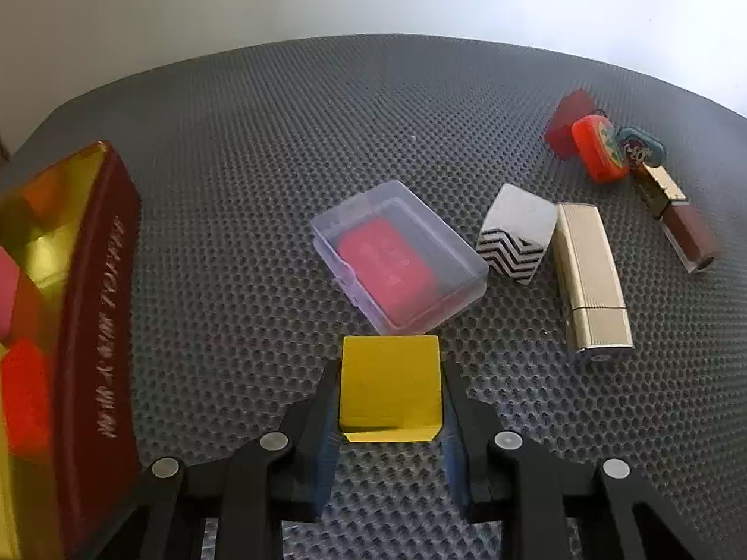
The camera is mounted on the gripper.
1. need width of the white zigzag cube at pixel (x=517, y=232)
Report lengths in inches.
I'd put it at 1.2 inches.
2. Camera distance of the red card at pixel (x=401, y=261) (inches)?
Roughly 5.9 inches.
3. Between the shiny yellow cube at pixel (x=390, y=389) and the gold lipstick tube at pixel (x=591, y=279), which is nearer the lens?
Pretty sure it's the shiny yellow cube.
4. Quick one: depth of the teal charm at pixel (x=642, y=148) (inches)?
7.8 inches from the camera.
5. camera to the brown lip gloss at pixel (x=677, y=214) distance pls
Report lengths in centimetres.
Somewhere near 17.2 centimetres.
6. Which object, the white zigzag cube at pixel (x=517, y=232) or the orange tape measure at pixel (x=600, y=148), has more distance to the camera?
The orange tape measure is the more distant one.
